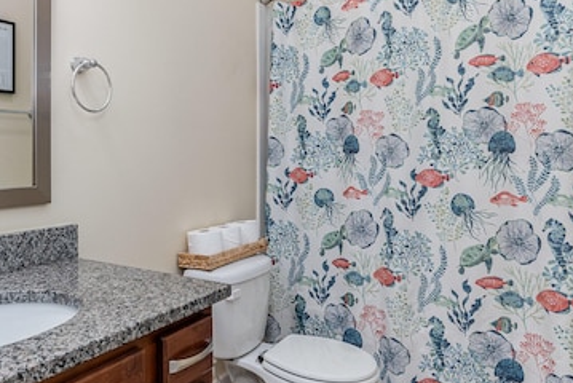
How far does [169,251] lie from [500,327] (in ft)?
4.04

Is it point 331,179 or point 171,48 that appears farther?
point 331,179

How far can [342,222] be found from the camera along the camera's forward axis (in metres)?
2.27

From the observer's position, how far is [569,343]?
1.96m

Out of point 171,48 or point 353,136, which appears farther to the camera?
point 353,136

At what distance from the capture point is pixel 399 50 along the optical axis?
2118 millimetres

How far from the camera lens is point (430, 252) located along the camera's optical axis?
83.8 inches

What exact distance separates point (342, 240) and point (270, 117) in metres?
0.65

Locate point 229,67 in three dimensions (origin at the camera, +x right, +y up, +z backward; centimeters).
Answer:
(-25, 54, -217)

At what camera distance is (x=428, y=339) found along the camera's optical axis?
2.16m

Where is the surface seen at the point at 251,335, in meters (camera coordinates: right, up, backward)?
(-0.15, -0.56, -2.06)

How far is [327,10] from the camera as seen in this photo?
2234 millimetres

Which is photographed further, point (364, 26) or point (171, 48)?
point (364, 26)

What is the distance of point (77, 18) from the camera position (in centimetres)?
140

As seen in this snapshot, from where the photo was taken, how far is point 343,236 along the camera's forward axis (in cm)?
228

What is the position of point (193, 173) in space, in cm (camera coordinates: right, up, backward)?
(-36, 7, -196)

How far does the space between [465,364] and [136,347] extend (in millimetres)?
1528

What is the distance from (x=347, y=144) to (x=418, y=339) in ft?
2.70

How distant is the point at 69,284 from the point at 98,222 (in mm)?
403

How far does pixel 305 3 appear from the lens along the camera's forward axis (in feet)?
7.47

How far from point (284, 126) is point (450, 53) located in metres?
0.75
